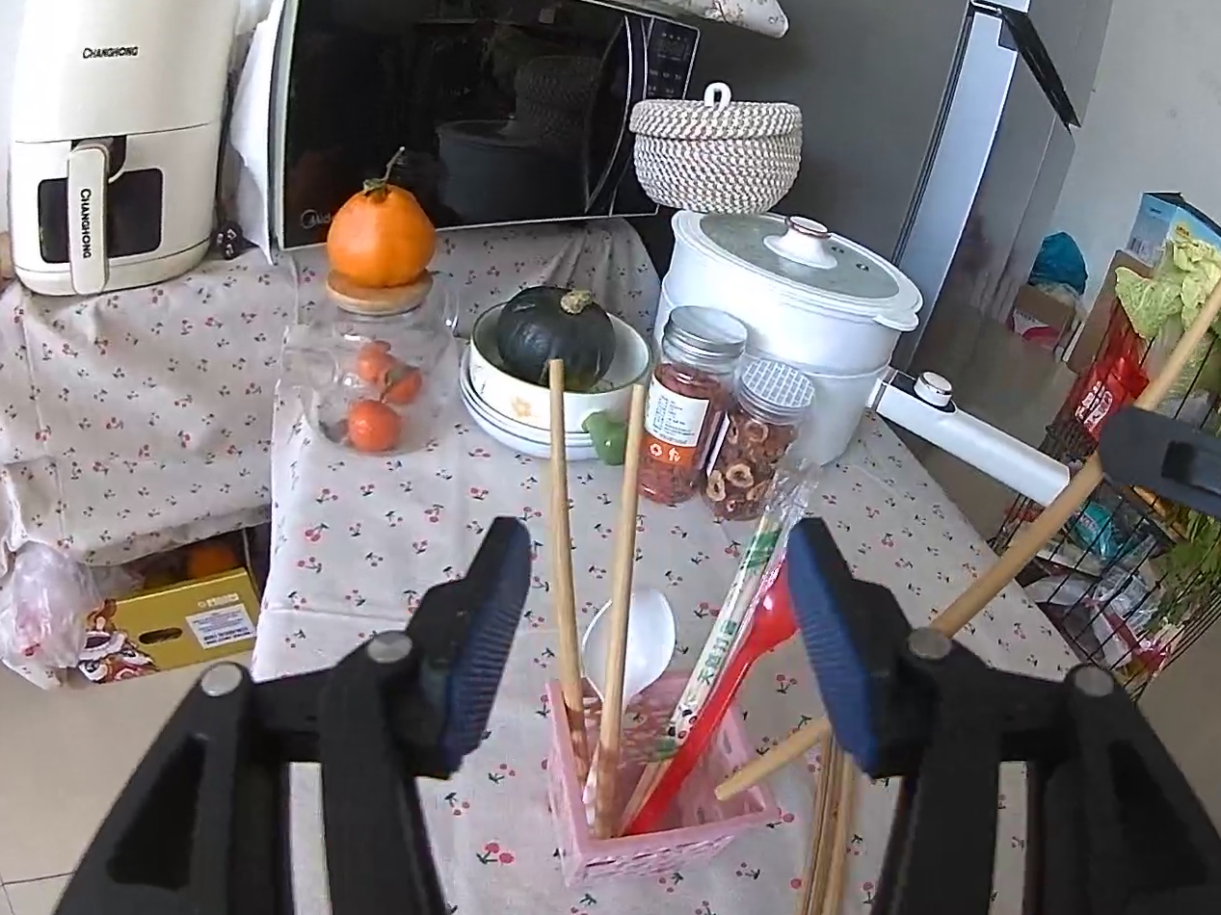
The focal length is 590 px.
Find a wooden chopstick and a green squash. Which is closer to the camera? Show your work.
Wooden chopstick: at (604, 796), depth ≈ 18.8 cm
Green squash: at (550, 322), depth ≈ 45.5 cm
Depths: 18.8 < 45.5
Closer to the camera: wooden chopstick
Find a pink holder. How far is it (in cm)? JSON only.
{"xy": [701, 830], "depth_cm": 16.6}
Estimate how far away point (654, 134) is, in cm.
50.0
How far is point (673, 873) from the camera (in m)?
0.220
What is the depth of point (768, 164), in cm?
50.2
